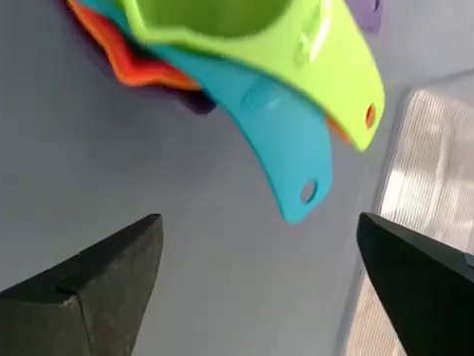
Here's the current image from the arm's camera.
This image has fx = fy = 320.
[INFO] the teal handle located at (284, 148) sideways correction (metres): right 0.006
[INFO] the teal handle located at (284, 148) camera depth (metres): 0.109
[INFO] the teal handle located at (284, 148) offset above or below gripper aim (wrist camera) (metres): up 0.027
